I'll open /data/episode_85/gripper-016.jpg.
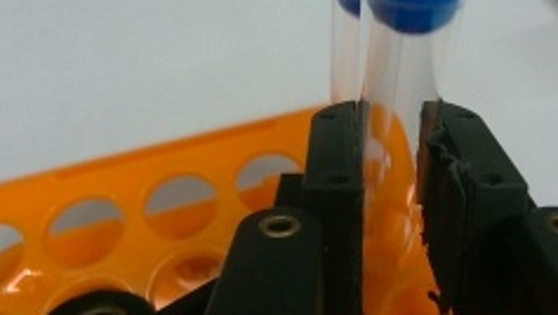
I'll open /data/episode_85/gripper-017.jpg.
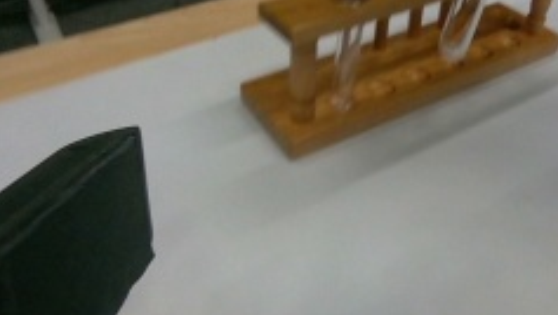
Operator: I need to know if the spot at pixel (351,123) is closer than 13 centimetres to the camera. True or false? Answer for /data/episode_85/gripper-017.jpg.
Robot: false
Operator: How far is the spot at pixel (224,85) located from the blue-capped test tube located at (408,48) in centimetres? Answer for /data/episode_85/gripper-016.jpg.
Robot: 15.5 centimetres
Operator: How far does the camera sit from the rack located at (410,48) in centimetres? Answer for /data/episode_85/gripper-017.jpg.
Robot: 35.6 centimetres
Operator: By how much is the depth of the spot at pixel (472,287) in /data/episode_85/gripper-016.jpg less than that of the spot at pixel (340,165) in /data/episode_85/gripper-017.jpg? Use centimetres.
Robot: 22.6 centimetres
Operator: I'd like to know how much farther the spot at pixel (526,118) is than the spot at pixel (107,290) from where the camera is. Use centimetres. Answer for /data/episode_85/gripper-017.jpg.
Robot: 23.9 centimetres
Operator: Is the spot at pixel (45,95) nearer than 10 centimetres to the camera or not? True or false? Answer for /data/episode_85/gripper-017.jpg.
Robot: false
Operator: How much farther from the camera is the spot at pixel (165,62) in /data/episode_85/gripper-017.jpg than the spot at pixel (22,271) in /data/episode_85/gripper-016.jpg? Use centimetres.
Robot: 25.7 centimetres
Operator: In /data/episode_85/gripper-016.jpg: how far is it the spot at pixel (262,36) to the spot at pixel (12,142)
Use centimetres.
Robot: 10.7 centimetres
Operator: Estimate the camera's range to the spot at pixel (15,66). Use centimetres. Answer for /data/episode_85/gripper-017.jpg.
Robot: 41.8 centimetres
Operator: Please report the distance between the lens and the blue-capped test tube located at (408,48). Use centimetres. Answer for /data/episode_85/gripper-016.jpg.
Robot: 6.5 centimetres
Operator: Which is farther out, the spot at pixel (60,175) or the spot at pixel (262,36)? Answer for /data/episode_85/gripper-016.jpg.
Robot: the spot at pixel (262,36)
